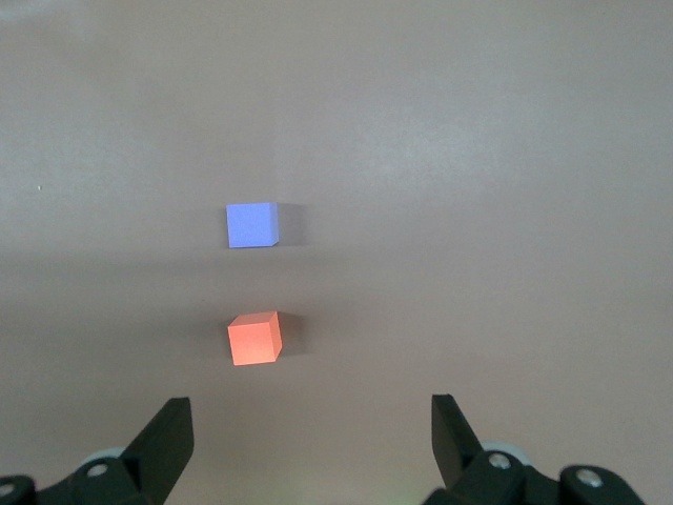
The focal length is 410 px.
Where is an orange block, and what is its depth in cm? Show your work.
Position in the image: (256, 342)
Endpoints: (252, 313), (258, 363)
Span in pixels = √((258 - 252)² + (363 - 313)²) = 50 px
Actual span ≈ 7.6 cm
Distance from the camera = focal length × actual span / span in pixels = 410 × 7.6 / 50 = 62.3 cm
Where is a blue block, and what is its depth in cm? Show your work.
Position in the image: (250, 221)
Endpoints: (228, 226), (276, 224)
Span in pixels = √((276 - 228)² + (226 - 224)²) = 48 px
Actual span ≈ 6.8 cm
Distance from the camera = focal length × actual span / span in pixels = 410 × 6.8 / 48 = 58.1 cm
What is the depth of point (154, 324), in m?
0.659
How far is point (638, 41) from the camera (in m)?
0.562
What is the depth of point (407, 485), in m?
0.684
